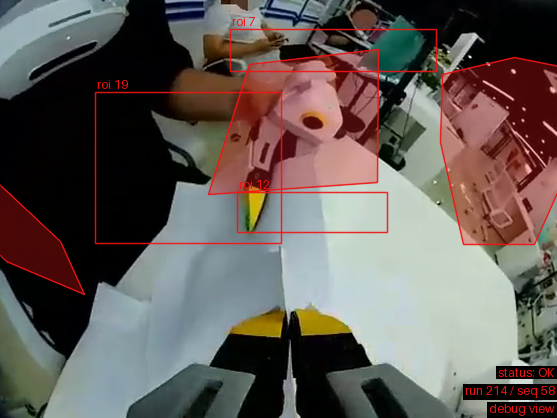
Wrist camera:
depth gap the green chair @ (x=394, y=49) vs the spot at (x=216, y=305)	32.1 cm
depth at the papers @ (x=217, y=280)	24.7 cm
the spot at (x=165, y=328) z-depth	20.6 cm
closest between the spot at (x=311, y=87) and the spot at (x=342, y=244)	the spot at (x=311, y=87)
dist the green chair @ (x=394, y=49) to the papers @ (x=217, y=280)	83.6 cm
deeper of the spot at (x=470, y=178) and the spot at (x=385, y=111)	the spot at (x=470, y=178)
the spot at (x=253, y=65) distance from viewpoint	113.8 cm
